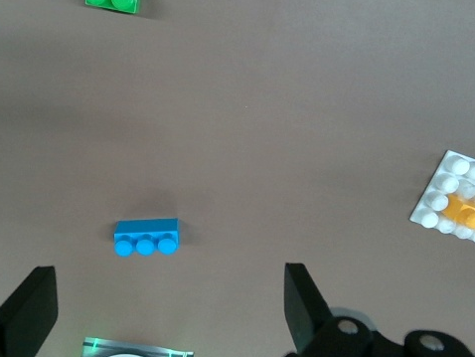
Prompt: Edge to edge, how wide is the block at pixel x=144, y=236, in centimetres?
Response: 5.4 centimetres

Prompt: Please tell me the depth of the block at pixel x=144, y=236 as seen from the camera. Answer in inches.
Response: 22.6 inches

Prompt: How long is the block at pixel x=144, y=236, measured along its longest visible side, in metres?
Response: 0.096 metres

